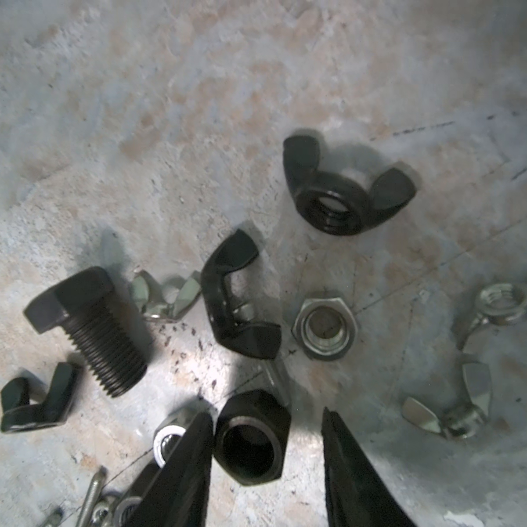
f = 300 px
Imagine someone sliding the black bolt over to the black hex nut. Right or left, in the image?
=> Right
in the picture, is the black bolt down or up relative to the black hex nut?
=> Up
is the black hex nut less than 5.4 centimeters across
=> Yes
